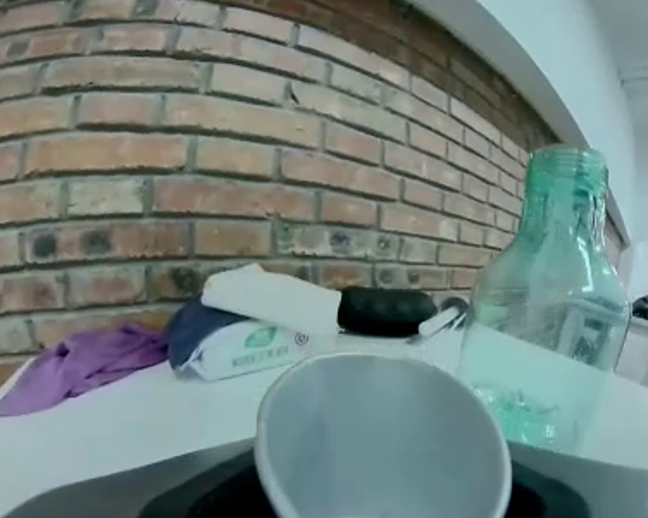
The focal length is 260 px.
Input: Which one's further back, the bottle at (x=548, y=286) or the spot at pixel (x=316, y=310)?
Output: the spot at pixel (x=316, y=310)
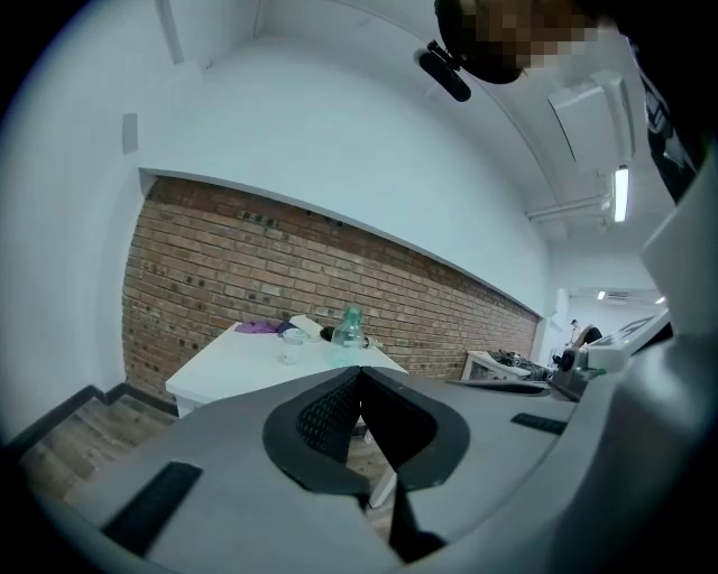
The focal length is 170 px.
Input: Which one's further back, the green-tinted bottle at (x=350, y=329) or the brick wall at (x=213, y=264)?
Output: the brick wall
